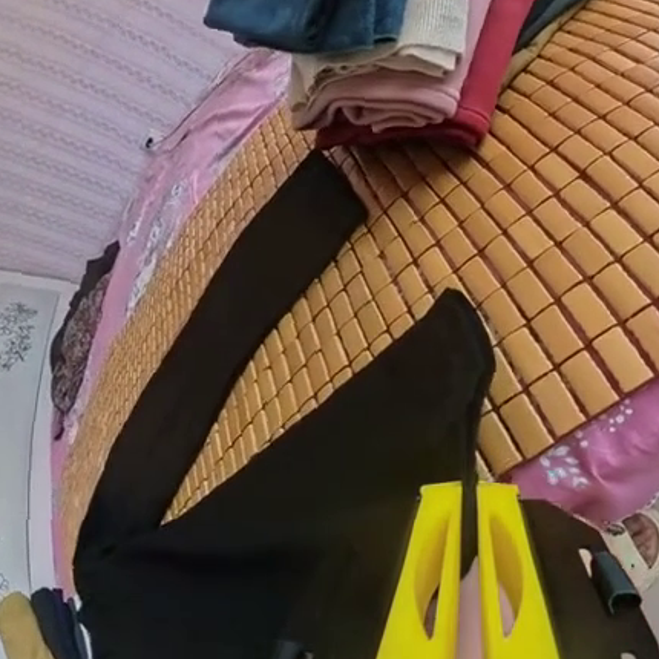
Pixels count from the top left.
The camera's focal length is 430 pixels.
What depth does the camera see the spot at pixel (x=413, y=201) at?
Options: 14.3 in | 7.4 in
14.3 in

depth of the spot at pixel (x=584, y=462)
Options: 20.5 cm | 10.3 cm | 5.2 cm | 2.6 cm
20.5 cm

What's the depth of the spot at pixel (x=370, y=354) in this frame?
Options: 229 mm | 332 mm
332 mm

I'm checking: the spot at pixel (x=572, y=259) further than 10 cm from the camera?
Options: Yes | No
Yes

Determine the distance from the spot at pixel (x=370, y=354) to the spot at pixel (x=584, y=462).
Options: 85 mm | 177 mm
177 mm

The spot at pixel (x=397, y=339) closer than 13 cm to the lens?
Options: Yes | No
No

